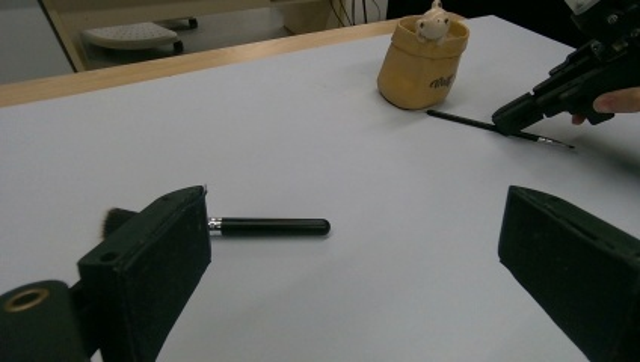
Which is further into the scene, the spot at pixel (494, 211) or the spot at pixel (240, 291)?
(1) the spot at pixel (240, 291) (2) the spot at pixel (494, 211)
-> 2
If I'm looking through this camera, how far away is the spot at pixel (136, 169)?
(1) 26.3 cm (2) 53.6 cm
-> 1
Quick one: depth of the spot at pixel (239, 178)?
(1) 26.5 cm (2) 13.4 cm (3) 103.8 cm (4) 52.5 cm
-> 1
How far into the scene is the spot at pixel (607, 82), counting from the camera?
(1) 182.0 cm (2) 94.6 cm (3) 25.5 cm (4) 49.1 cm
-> 3
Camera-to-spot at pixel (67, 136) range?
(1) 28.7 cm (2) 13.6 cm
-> 1
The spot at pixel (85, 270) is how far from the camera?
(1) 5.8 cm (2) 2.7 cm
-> 1
